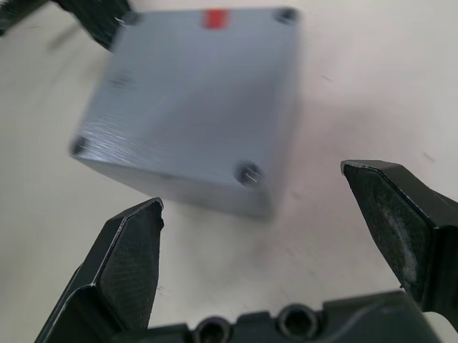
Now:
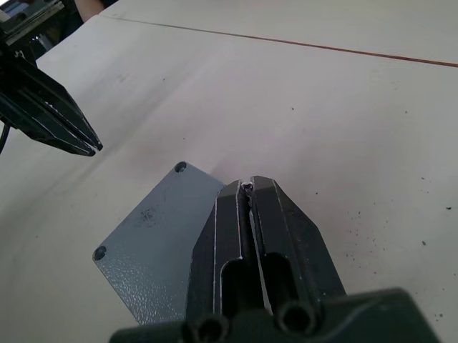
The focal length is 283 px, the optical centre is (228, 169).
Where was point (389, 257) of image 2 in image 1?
[409, 163]
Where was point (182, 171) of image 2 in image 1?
moved
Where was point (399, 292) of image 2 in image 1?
on the gripper
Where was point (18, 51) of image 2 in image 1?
out of view
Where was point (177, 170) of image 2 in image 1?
moved
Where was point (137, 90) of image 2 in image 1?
out of view
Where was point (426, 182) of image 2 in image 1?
out of view
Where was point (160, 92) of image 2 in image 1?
out of view
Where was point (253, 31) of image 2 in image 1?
out of view
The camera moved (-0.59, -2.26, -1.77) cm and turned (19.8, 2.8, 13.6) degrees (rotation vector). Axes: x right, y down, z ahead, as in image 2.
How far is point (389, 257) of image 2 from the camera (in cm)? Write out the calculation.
Same point in image 1: (409, 163)
Lens distortion: small
With the camera's turn undone = (409, 163) rotated by (-19.8, -2.8, -13.6) degrees = (400, 220)
Parallax in y = 220 - 257 = -37 px
Pixels from centre = 220 - 169 = 51 px
Depth = (focal length * move down - pixels from centre * move ahead) / parallax = (283 * (-2.26) - 51 * (-1.77)) / (-37) = (-639.58 - (-90.27)) / (-37) = -549.31 / (-37) = 14.8 cm
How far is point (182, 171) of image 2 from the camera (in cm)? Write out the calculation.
Same point in image 1: it moved, so can't triangulate
Estimated depth ≈ 14.6 cm
